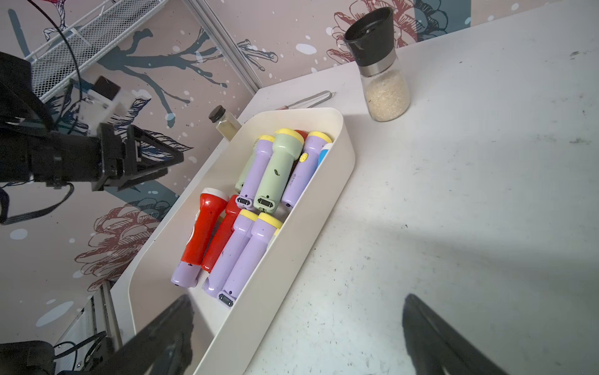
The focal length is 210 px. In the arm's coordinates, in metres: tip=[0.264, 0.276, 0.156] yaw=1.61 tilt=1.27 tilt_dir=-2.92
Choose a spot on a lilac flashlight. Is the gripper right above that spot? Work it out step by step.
Lilac flashlight: at (317, 139)
Where the gripper would land: (378, 352)
Offset right in the image ~ -0.019 m
Offset up in the image ~ 0.245 m
Image right, in the arm's axes = (cos(yaw), sin(yaw)) = (cos(1.61), sin(1.61)) = (-0.039, 0.999)
Image up, in the arm's axes = (-sin(yaw), cos(yaw)) = (-0.999, -0.039)
Move = offset right * image right + offset up * image up = -0.019 * (-0.039, 0.999) + 0.245 * (-0.999, -0.039) = (-0.244, -0.029) m
Goal = tip + move = (0.264, 0.276) + (-0.244, -0.029) = (0.020, 0.247) m
Length of the move = sqrt((-0.244)**2 + (-0.029)**2) = 0.246 m
Lined up (within 0.02 m)? 0.246 >= 0.02, so no
